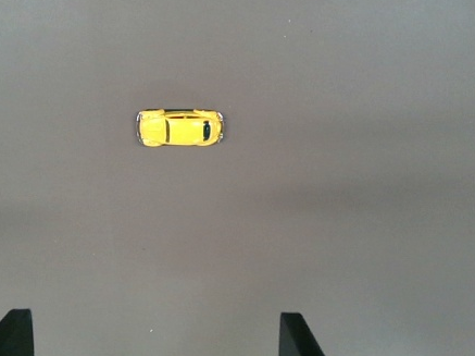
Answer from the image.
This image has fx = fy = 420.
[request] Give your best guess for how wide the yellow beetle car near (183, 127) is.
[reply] about 1.9 in
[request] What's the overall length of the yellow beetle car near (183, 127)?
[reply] about 4.4 in
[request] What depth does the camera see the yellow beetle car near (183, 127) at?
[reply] about 20.8 in
